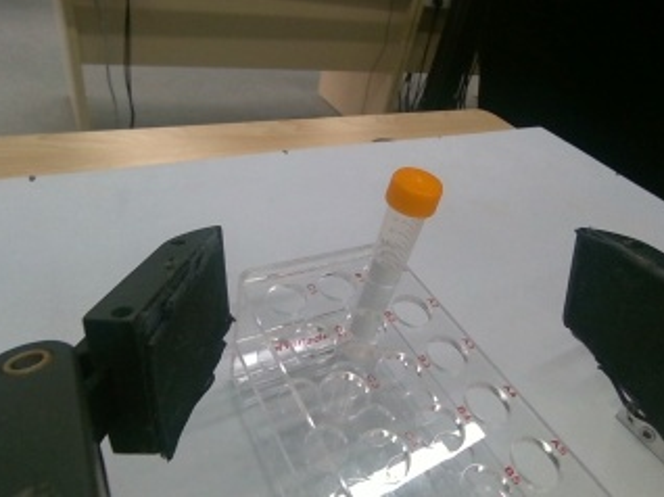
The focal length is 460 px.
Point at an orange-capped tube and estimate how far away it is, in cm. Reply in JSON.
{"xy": [414, 193], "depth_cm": 17.3}
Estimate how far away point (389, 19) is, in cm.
169.1
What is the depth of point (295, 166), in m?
0.409
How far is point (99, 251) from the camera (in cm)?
27.8
